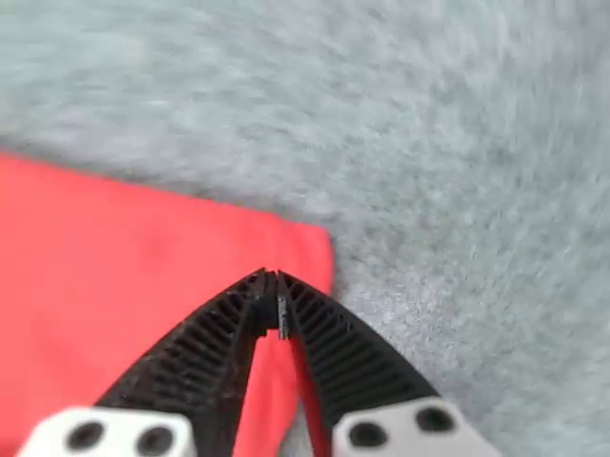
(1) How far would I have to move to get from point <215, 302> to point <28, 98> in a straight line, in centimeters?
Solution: Straight line: 10.9 cm.
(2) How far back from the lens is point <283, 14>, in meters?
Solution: Roughly 0.158 m.
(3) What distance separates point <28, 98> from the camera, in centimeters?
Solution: It's about 15.7 cm away.
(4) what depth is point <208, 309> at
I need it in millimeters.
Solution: It's 112 mm away.
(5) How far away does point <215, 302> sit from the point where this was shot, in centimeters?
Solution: Somewhere near 11.6 cm.
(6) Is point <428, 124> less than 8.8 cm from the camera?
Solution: No.
